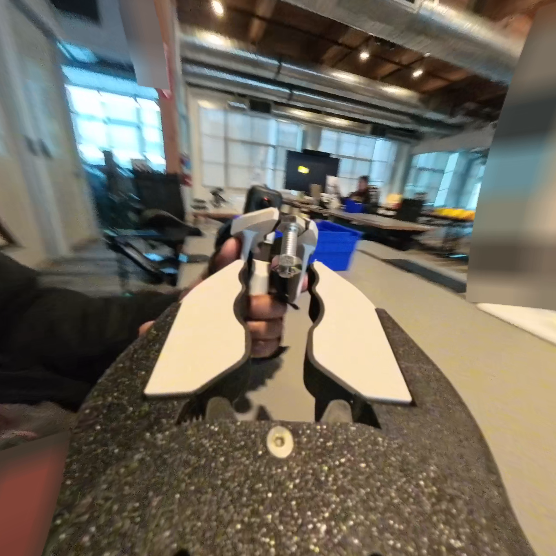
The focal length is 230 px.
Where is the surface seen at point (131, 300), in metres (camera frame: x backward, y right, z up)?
(-0.270, -0.169, -0.026)

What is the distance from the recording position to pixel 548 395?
10.10 inches

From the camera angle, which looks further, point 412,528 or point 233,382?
point 233,382

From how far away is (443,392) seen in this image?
62 millimetres

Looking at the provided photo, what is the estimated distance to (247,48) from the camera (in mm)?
3628

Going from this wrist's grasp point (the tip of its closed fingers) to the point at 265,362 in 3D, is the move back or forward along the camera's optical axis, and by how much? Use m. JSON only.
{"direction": "forward", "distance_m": 0.125}

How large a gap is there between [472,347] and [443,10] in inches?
146.17

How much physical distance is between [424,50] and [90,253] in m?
4.768

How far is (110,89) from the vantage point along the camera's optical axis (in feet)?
12.529

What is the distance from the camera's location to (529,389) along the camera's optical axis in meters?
0.263

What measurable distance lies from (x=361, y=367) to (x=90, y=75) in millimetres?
5510

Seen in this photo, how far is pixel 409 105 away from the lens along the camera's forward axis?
4693mm

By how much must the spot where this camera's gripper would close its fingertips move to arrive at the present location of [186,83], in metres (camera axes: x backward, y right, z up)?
(-4.681, -1.889, 4.011)

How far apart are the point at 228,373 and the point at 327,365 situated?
0.029 metres

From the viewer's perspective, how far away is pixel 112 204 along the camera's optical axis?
63.65 inches

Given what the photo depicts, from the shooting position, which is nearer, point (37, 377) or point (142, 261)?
point (37, 377)

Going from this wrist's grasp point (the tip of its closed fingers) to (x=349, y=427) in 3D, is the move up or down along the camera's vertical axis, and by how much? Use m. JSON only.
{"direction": "down", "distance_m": 0.043}

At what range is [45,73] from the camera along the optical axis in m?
2.640

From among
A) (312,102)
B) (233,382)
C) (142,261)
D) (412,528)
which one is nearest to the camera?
(412,528)

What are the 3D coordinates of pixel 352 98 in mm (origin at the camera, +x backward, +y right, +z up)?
(-4823, 1548, 3709)

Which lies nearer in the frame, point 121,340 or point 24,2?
point 121,340

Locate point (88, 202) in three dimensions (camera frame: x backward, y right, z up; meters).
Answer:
(-3.484, -2.830, 1.127)

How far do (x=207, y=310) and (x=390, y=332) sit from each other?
6.6 centimetres

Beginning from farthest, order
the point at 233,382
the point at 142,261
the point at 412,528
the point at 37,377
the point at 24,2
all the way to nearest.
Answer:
1. the point at 24,2
2. the point at 142,261
3. the point at 37,377
4. the point at 233,382
5. the point at 412,528

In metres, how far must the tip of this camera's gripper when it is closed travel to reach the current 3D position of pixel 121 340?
0.203

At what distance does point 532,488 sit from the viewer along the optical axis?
16.9cm

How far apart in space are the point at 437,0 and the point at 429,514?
3.919 meters
